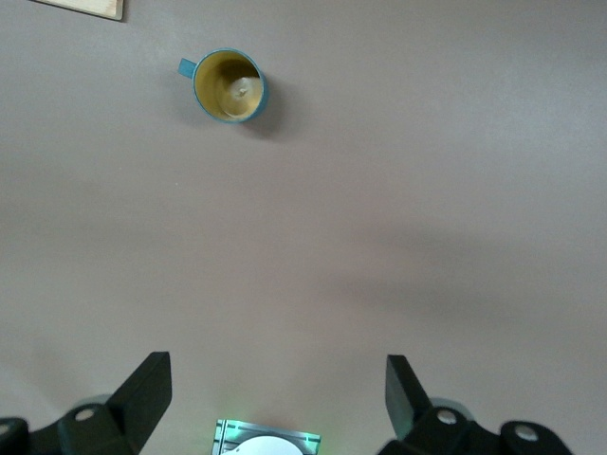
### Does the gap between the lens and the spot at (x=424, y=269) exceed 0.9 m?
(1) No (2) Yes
(1)

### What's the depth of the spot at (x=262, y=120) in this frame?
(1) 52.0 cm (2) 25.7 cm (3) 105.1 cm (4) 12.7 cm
(1)

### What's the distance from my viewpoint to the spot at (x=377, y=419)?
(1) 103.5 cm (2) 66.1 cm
(2)

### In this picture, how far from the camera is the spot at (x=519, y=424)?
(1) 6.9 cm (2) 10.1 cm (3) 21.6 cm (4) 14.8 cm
(2)

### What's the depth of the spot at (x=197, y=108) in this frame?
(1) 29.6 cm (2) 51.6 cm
(2)

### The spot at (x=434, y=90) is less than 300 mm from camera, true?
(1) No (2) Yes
(1)

